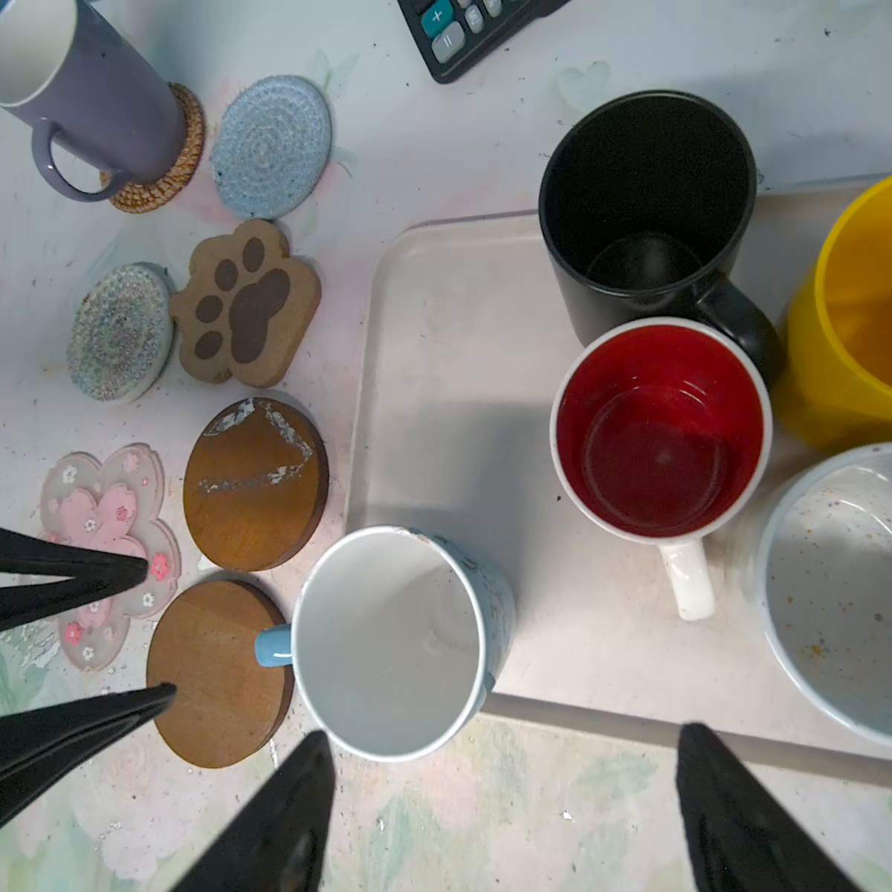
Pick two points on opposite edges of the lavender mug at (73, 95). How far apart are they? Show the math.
True size ≈ 8.9 cm
Edge pixels: (27, 125), (139, 53)
Apparent size = √((139 - 27)² + (125 - 53)²) = 133 px
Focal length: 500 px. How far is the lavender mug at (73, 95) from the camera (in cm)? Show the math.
Distance from the camera = focal length × true size / apparent size = 500 × 8.9 / 133 = 33.5 cm
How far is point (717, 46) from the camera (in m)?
0.299
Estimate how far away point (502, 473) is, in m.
0.298
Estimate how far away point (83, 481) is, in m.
0.391
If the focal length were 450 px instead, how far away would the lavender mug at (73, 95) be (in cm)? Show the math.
Distance from the camera = focal length × true size / apparent size = 450 × 8.9 / 133 = 30.1 cm
